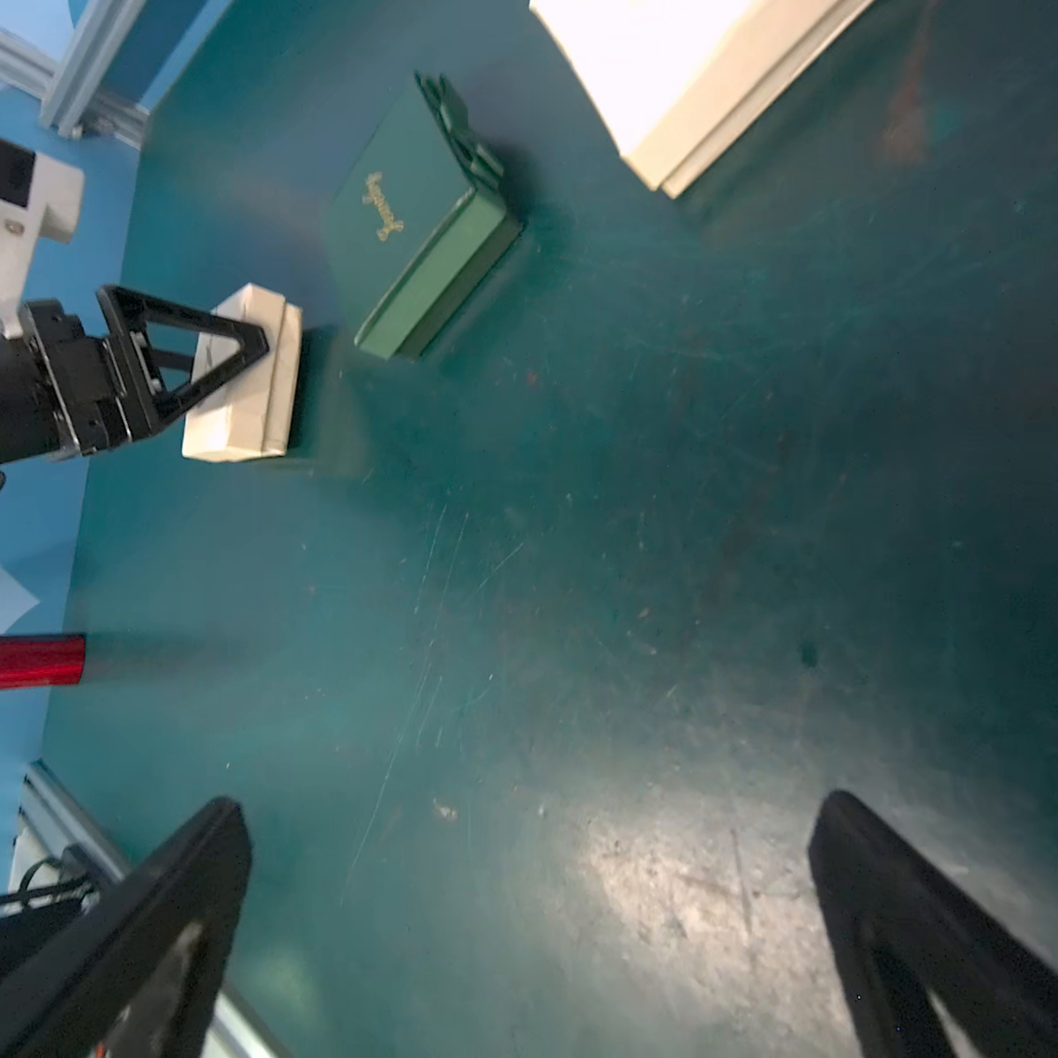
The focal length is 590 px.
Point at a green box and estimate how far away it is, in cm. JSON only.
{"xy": [419, 222], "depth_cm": 24.5}
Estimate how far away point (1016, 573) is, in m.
0.132
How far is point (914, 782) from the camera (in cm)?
13.9
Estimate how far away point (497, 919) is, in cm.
21.0
